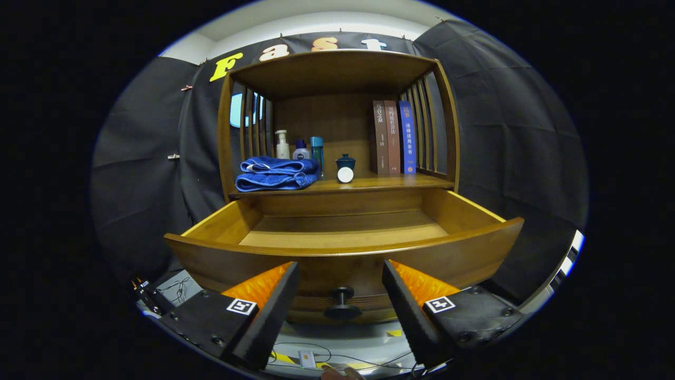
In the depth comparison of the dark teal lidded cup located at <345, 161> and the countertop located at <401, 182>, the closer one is the countertop.
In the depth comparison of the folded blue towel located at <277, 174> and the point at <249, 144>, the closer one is the folded blue towel located at <277, 174>.
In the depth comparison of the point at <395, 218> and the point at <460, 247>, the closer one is the point at <460, 247>.
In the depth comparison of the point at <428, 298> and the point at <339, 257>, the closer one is the point at <428, 298>.
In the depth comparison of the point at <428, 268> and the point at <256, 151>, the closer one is the point at <428, 268>.
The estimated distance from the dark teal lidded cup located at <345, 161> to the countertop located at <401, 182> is 230 mm.
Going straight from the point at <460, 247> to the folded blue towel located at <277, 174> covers 360 mm.
